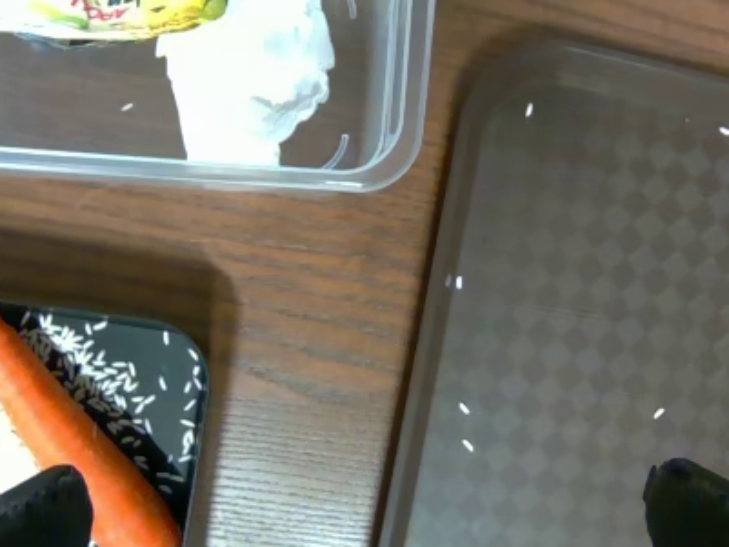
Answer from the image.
required lateral move for the white tissue at (249, 62)	Left
claw tip to the carrot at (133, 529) distance	7.6 inches
depth at the white tissue at (249, 62)	9.7 inches
Cam-frame TCP up/down to face the white tissue at (249, 62)	Up
